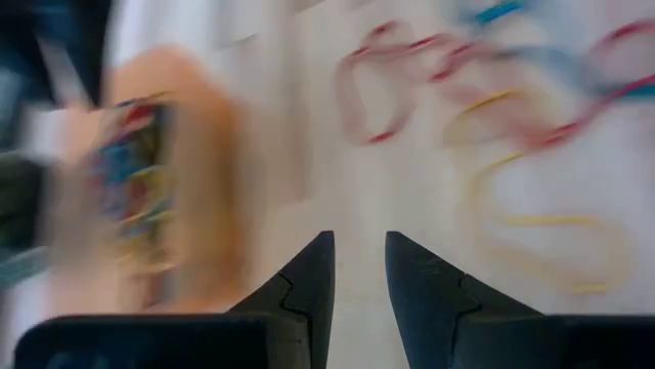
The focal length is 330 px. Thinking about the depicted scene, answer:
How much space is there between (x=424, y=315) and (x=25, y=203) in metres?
0.353

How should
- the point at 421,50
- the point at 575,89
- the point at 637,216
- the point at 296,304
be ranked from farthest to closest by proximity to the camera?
the point at 421,50, the point at 575,89, the point at 637,216, the point at 296,304

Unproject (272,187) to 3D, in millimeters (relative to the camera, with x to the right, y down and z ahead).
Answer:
(-43, 0, 245)

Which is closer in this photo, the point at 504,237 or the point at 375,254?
the point at 504,237

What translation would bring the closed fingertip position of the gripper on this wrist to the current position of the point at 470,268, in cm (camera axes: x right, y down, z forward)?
(6.5, 2.4, 6.9)

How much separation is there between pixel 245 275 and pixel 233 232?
3.2 cm

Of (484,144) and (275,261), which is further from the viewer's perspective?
(275,261)

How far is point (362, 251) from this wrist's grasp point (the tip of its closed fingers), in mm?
99

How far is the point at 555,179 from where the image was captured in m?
0.169

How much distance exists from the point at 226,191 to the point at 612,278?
0.229 m

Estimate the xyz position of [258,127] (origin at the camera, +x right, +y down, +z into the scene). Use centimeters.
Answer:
(-5.7, -4.7, 26.3)

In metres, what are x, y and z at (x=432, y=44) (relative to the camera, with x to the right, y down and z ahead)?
(0.066, -0.092, 0.213)

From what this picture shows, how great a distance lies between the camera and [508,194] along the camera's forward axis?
17.7 cm

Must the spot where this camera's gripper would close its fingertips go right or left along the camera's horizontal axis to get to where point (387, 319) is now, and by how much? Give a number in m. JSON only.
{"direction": "right", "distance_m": 0.023}

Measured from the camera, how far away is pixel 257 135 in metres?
0.262

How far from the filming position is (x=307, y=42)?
10.18 inches

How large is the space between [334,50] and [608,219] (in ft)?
0.644

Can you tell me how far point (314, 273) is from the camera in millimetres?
75

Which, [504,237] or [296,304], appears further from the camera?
[504,237]

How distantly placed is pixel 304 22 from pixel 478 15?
13.0cm

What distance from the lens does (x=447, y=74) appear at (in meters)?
0.205

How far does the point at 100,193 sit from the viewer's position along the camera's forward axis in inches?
9.97

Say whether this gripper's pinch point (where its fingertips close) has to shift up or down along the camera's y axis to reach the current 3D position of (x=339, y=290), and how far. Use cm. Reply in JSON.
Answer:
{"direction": "down", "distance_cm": 4.5}

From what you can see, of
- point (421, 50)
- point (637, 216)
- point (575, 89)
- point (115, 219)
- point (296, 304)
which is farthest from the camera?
point (115, 219)

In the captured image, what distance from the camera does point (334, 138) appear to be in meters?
0.230

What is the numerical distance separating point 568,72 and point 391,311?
0.534 feet

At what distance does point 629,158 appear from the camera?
6.19 inches
